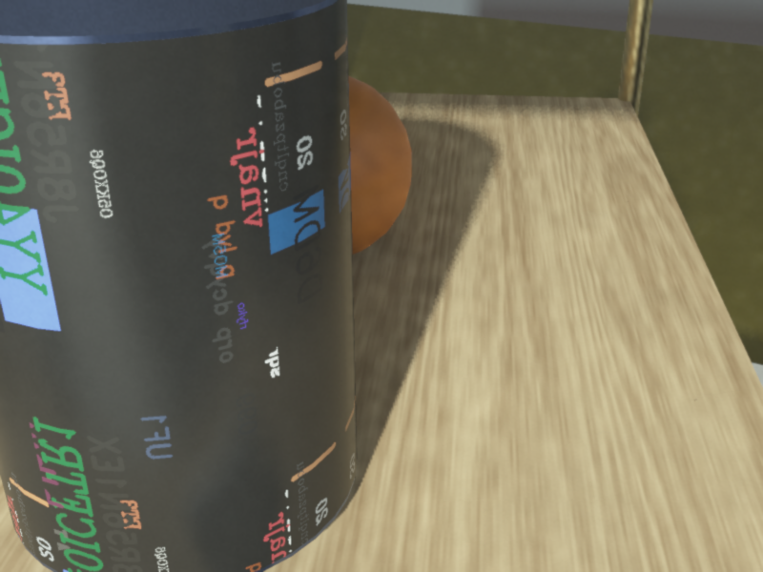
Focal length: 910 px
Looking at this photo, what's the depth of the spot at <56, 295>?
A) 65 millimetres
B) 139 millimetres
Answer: B
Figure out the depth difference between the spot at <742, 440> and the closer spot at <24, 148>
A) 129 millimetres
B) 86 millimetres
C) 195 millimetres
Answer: B
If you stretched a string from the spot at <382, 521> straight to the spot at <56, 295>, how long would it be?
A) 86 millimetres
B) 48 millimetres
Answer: A
